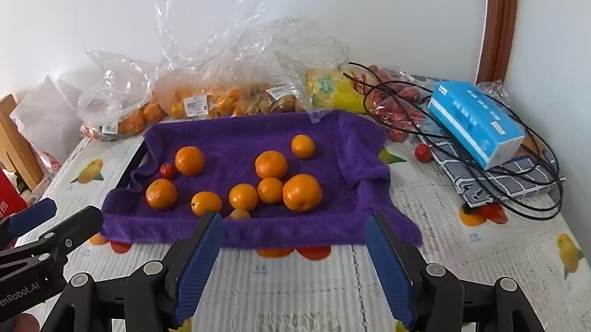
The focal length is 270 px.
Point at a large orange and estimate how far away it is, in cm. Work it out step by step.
Position in the image: (302, 193)
Opposite edges: (282, 193), (321, 193)
Apparent span = 321 - 282 = 39 px
Real span ~ 4.3 cm
Depth = focal length * real span / apparent span = 270 * 4.3 / 39 = 29.8 cm
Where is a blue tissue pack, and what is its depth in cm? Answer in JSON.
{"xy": [478, 123], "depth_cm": 31.5}
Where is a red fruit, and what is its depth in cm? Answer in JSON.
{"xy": [423, 152], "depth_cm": 35.6}
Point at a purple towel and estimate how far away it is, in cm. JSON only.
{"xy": [345, 164], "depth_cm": 34.5}
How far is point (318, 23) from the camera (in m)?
0.505
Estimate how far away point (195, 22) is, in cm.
35.1
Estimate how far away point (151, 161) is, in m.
0.385
